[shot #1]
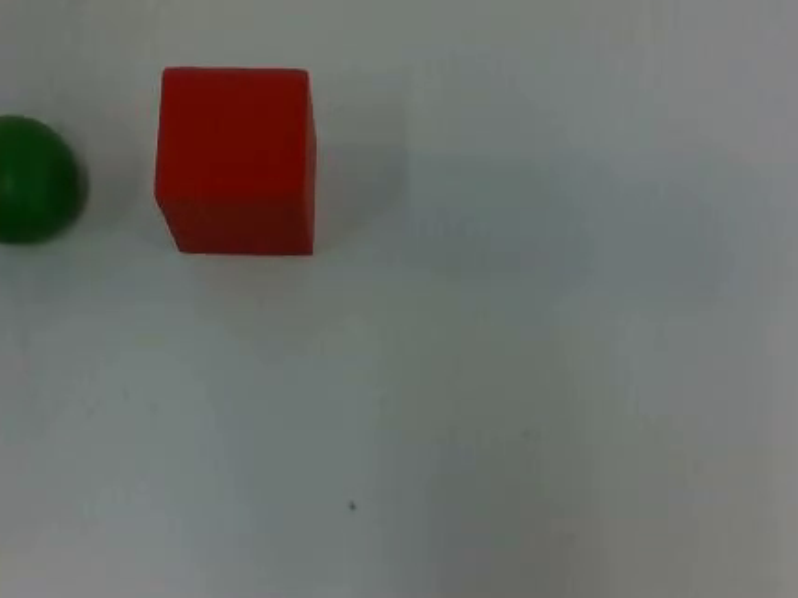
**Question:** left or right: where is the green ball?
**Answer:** left

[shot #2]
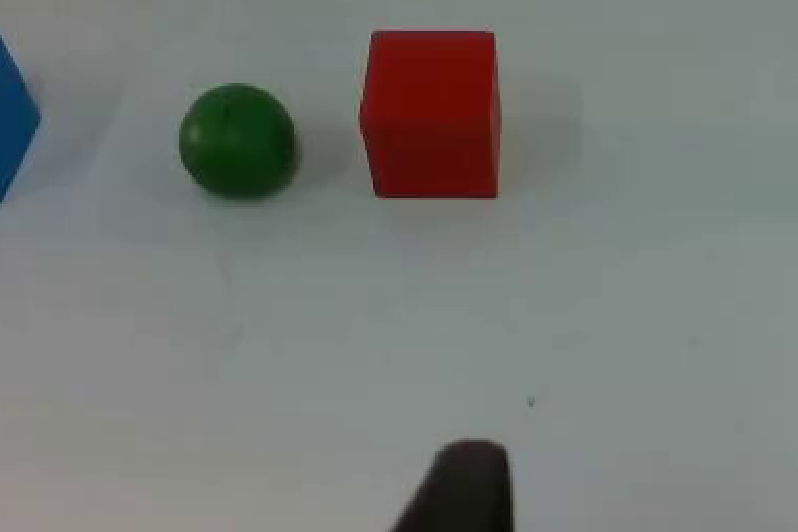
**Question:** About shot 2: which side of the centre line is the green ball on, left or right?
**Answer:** left

